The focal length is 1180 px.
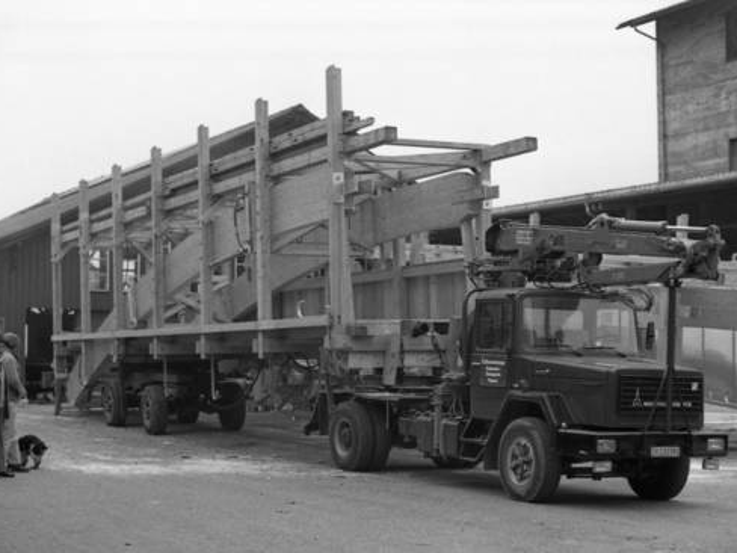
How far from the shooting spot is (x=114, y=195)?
21.6m

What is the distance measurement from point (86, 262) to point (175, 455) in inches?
316

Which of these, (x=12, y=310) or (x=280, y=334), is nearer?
(x=280, y=334)

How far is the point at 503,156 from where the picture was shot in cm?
1463

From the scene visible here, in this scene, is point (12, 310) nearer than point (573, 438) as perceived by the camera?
No

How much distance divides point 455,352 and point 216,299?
21.4 feet

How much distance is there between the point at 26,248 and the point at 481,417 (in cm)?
2525

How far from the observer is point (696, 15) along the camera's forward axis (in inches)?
1991

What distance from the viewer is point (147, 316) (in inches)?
842

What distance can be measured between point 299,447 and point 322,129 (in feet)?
17.7

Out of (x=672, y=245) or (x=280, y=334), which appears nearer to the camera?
(x=672, y=245)

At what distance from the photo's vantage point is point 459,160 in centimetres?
1513

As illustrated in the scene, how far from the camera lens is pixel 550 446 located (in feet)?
37.1

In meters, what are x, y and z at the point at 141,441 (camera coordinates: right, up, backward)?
(-3.66, -2.66, -18.83)

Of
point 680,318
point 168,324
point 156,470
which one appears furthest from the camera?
point 168,324

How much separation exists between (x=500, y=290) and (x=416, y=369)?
2.29m

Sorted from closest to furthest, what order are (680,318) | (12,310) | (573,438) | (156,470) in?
(573,438) < (156,470) < (680,318) < (12,310)

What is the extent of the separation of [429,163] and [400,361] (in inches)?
109

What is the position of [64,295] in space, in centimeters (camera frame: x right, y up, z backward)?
(-920, -57, -3533)

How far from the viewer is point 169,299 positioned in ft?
67.0

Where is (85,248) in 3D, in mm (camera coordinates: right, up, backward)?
(-5629, 556, -23247)

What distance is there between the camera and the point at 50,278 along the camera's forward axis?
3519 centimetres

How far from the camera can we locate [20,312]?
34.7m
